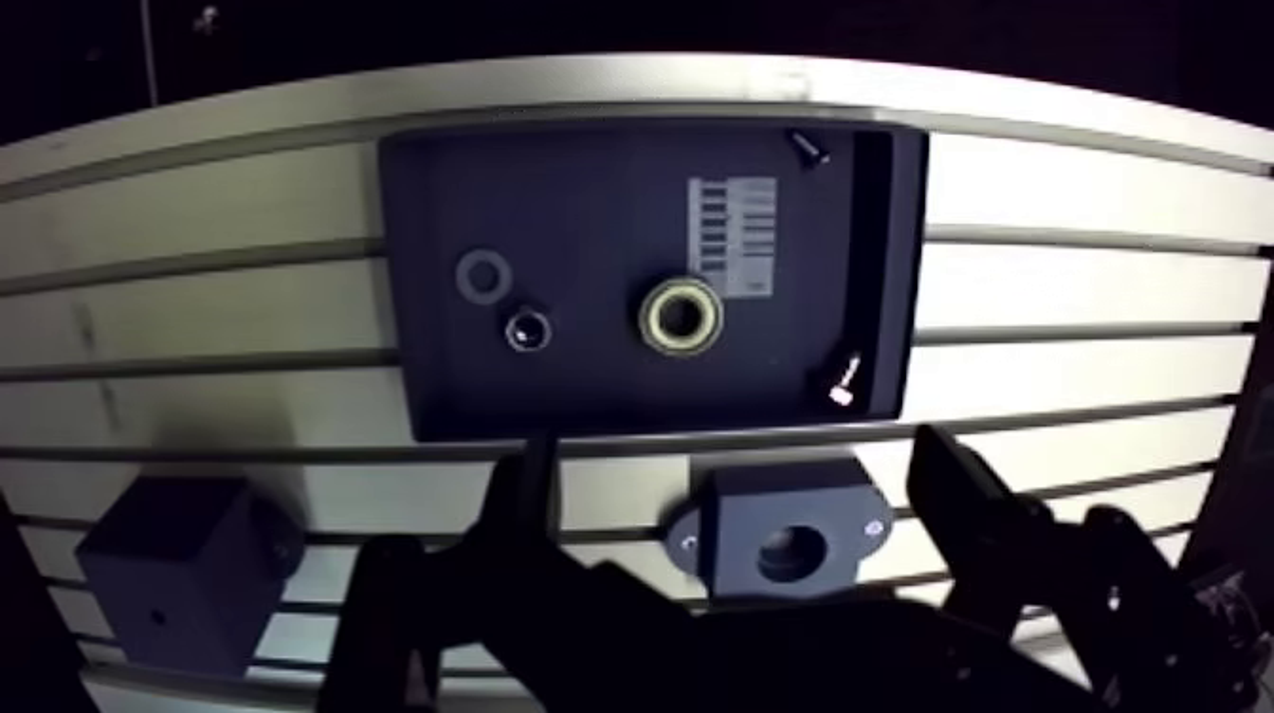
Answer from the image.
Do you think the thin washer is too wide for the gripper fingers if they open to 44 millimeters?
No
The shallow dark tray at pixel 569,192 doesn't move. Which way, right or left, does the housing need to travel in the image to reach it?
Left
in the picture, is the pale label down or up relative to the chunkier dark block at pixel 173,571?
Up
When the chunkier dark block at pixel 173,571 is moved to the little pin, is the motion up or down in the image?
Up
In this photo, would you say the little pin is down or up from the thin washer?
Down
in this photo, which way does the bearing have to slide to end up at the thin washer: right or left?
Left
